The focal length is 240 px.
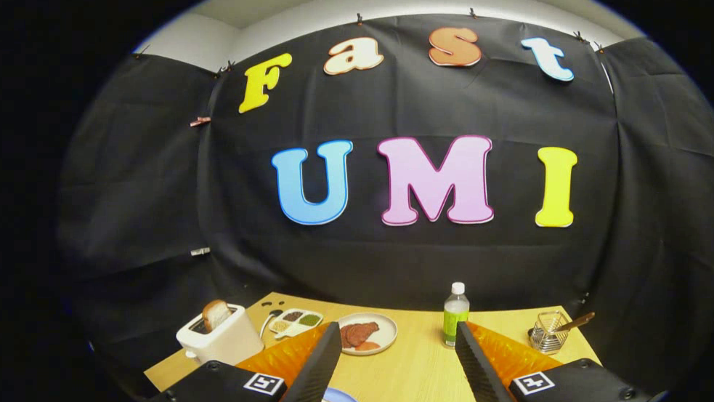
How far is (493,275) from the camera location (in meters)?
0.620

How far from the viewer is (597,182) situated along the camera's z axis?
479mm

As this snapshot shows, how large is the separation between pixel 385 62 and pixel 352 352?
103.8cm

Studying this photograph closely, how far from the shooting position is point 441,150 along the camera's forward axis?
663mm

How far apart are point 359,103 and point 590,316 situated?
929 millimetres

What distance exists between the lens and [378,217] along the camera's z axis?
737 mm

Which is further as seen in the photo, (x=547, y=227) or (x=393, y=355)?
(x=547, y=227)

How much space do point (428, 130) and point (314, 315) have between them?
0.757 m

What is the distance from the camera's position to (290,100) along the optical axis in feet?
2.803

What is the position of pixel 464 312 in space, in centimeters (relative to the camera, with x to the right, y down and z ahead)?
(22.7, 27.5, 42.4)

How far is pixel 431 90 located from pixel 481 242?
57.8 centimetres

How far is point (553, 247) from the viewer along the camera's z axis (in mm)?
549

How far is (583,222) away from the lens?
19.92 inches

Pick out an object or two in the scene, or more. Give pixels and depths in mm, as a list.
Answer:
- white sauce tray (296, 320): 645 mm
- utensil (550, 331): 306 mm
- white toaster (220, 339): 357 mm

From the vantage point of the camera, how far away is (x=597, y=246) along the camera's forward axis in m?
0.482

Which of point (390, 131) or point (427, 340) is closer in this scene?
point (427, 340)

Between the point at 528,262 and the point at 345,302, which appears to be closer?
the point at 528,262

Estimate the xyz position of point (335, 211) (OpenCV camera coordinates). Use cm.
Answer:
(-7.0, 3.7, 78.5)
